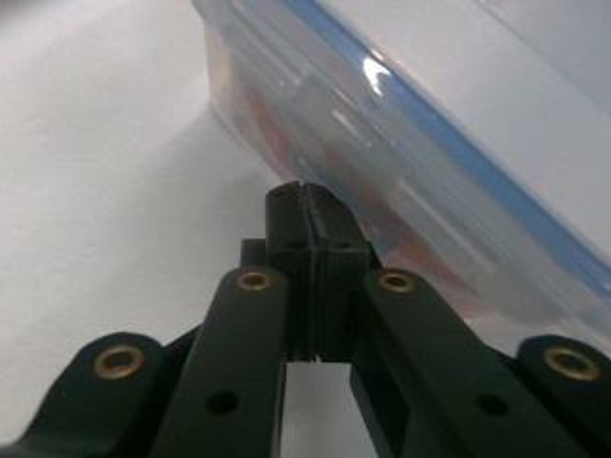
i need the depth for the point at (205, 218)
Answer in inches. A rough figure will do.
5 in
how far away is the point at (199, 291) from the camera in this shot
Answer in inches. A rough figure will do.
5 in
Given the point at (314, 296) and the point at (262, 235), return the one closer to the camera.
the point at (314, 296)
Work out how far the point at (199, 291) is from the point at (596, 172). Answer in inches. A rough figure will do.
6 in
